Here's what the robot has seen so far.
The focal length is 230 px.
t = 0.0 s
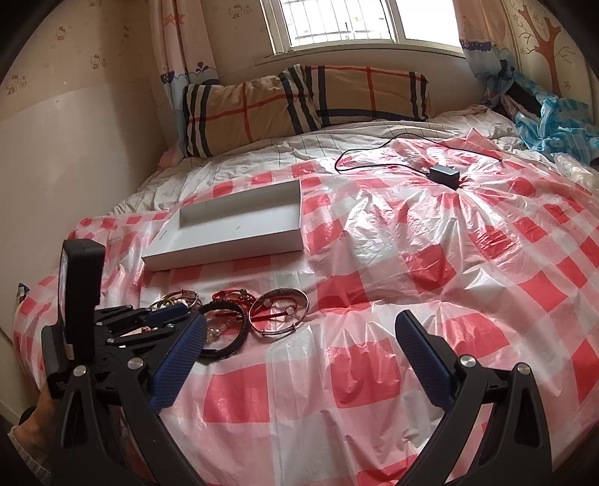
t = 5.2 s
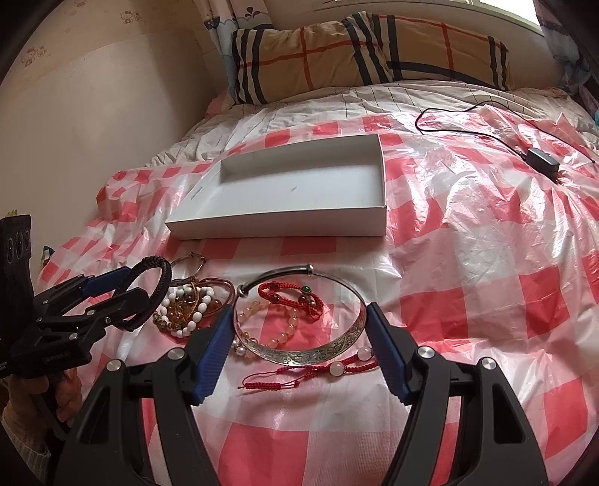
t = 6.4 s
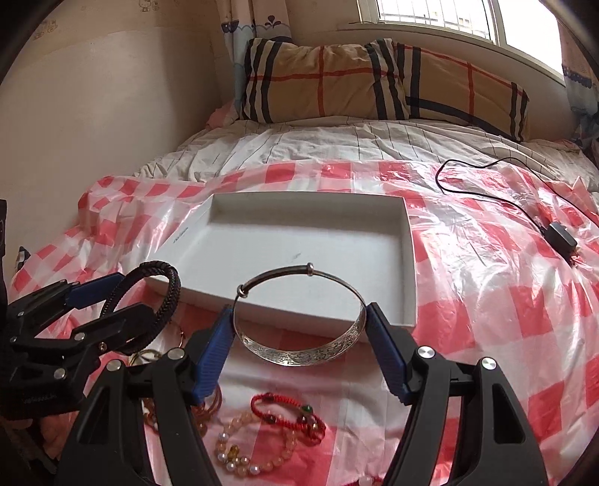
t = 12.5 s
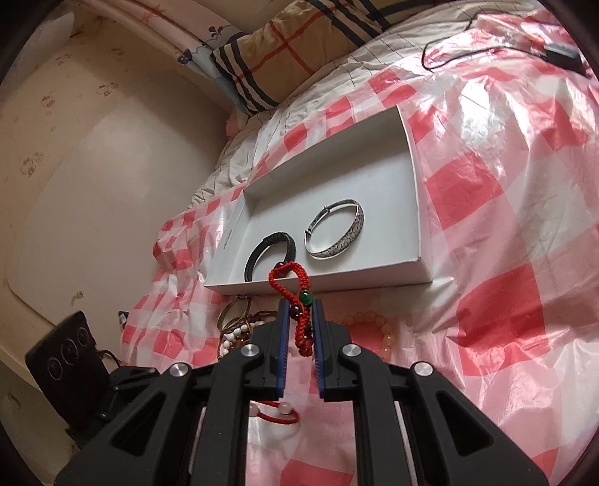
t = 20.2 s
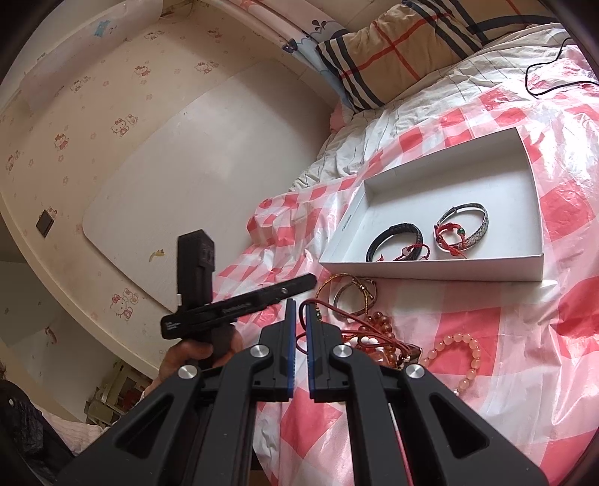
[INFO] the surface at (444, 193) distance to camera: 9.9 in
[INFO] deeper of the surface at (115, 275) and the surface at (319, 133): the surface at (319, 133)
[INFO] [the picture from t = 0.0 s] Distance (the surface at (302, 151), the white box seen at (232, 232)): 18.9 in
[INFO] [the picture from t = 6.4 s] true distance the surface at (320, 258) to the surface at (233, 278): 3.9 in
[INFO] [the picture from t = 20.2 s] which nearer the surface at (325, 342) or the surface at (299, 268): the surface at (325, 342)
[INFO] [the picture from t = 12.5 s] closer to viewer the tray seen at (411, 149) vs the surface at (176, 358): the tray seen at (411, 149)
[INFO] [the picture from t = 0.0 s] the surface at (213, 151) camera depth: 36.7 in
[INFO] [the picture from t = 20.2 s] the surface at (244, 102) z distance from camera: 35.7 in
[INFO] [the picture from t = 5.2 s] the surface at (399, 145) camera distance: 12.7 in
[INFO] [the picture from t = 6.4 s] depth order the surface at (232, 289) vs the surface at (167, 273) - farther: the surface at (232, 289)
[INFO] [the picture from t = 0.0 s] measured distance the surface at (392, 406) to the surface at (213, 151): 42.8 in
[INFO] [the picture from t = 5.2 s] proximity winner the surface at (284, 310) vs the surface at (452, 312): the surface at (452, 312)
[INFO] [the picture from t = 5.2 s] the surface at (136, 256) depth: 11.7 in
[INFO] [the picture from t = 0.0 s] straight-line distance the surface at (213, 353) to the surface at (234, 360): 1.1 in
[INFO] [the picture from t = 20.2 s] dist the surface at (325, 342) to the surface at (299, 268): 12.6 in
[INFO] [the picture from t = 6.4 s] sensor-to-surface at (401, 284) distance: 8.4 in
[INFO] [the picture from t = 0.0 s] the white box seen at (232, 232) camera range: 15.8 in
